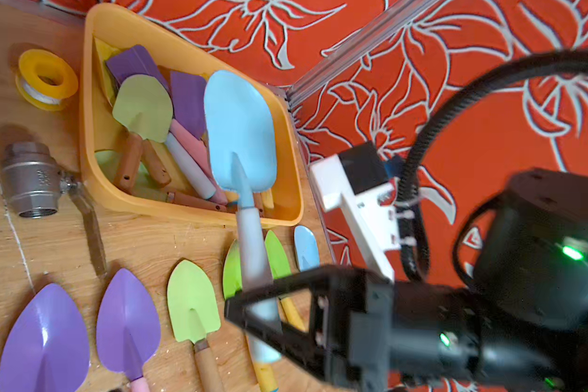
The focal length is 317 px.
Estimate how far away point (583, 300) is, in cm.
15.2
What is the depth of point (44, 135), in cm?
35.7
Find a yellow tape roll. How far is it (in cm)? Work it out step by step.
Location: (47, 80)
Opposite edges: (26, 100), (61, 58)
Span in the image = sqrt((61 - 26)**2 + (100 - 58)**2) = 55 px
Physical span ~ 6.1 cm
Depth = focal length * physical span / span in the image = 317 * 6.1 / 55 = 35.2 cm
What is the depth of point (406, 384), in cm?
20.3
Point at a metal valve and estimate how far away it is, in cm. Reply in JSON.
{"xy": [31, 179], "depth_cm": 29.8}
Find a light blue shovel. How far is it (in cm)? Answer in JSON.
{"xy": [238, 133], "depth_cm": 25.2}
